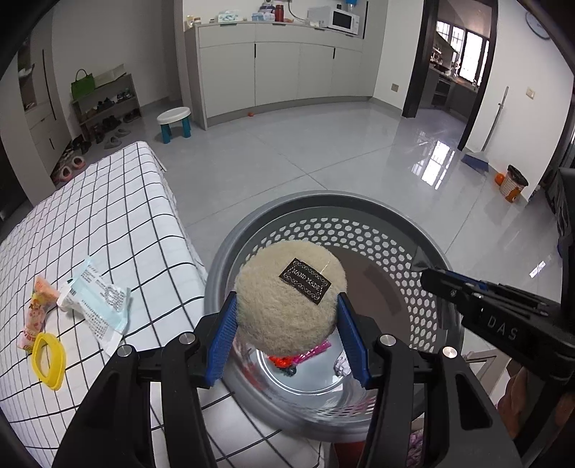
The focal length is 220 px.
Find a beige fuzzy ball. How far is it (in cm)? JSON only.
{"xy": [278, 319], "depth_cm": 10.2}
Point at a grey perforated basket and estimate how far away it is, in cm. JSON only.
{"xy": [384, 241], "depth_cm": 28.1}
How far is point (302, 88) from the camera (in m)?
1.64
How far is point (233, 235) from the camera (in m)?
0.21
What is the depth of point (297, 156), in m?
1.19
